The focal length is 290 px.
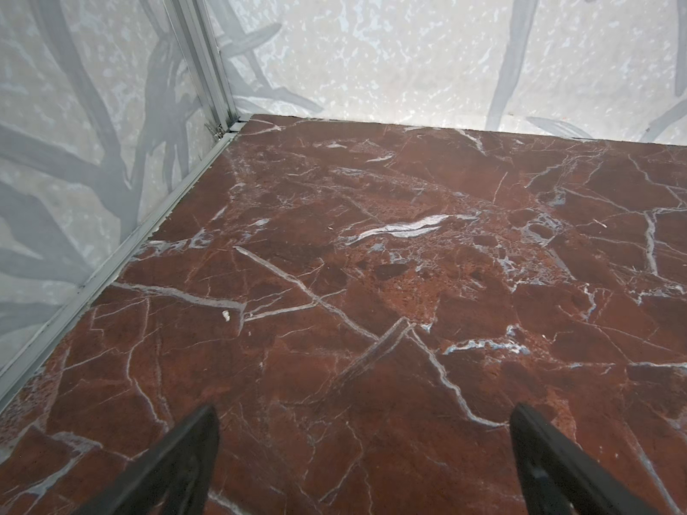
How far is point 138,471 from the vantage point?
0.07m

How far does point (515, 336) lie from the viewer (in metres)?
0.18

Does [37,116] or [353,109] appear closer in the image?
[37,116]

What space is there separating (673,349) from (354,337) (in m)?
0.21

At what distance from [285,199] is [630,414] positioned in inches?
11.47

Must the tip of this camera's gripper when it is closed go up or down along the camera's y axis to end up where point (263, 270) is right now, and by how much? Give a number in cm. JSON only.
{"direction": "up", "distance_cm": 4.1}

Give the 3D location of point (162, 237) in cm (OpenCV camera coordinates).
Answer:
(-15.4, -1.7, 26.2)

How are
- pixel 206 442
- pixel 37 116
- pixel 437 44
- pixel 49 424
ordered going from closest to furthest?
pixel 206 442 < pixel 49 424 < pixel 37 116 < pixel 437 44

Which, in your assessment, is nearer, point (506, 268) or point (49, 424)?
point (49, 424)

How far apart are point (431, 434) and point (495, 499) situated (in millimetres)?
37

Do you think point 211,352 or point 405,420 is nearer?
point 405,420

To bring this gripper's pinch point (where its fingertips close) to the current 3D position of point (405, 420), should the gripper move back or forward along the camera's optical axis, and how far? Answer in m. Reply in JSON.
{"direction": "forward", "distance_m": 0.064}

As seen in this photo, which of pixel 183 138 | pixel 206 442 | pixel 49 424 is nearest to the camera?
pixel 206 442

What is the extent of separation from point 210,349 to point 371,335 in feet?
0.34

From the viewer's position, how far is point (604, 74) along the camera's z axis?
1.062 ft

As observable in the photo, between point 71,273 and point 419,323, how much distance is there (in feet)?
1.03

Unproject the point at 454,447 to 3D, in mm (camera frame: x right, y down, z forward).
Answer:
(59, 94, 148)

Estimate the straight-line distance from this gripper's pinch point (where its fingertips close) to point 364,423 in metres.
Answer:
0.07

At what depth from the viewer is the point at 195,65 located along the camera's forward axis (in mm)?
390

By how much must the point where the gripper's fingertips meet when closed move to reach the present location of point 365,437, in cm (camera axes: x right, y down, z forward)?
(0.5, 4.0, 6.0)

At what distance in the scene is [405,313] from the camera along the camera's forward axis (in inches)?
7.90

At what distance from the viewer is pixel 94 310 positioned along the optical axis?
0.22 m

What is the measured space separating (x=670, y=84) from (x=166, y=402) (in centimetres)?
58.3

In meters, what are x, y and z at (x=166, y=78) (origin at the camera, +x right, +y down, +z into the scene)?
(-0.210, -0.201, 0.365)

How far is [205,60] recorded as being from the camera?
38.8 cm

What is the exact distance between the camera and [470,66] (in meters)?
0.35

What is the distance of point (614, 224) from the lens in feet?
0.80
